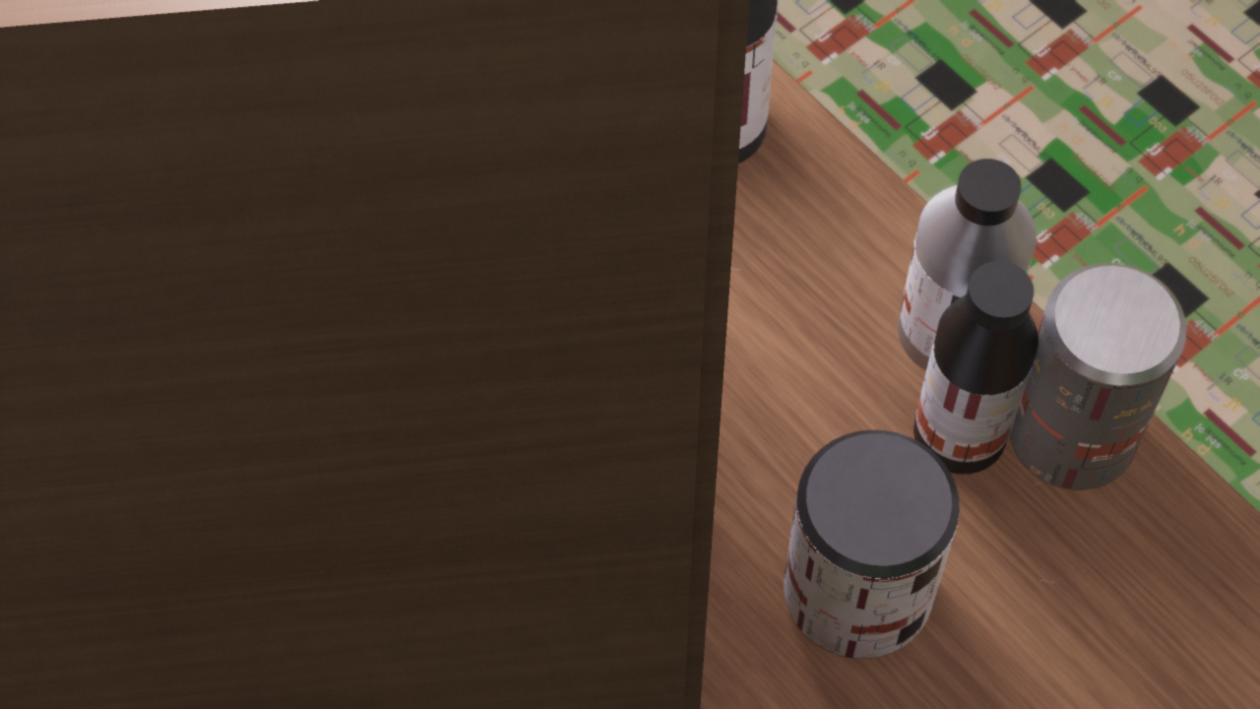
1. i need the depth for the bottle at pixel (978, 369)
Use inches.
39.8
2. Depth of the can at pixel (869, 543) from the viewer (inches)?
38.0
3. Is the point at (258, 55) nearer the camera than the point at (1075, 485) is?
Yep.
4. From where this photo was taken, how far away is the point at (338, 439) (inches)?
25.4
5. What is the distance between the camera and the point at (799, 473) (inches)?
43.5
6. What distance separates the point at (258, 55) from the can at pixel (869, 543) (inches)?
21.4
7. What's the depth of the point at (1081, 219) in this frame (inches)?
88.3
